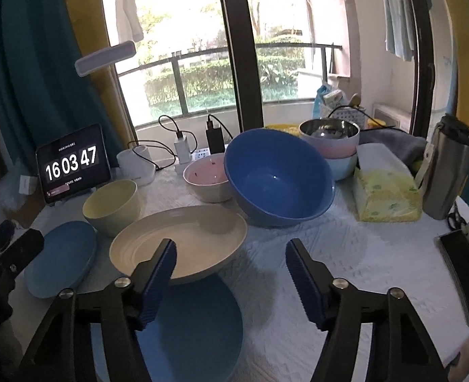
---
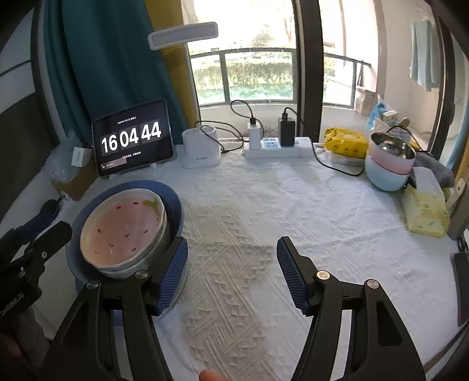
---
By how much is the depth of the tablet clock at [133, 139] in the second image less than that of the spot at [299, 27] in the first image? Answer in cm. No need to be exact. 114 centimetres.
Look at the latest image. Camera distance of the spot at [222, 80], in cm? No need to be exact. 139 centimetres.
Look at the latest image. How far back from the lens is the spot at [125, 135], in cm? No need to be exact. 43 centimetres.
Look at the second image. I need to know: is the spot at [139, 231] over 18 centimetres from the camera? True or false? True.
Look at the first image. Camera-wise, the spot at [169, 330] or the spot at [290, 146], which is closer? The spot at [169, 330].
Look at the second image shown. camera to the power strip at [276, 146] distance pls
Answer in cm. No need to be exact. 44 centimetres.
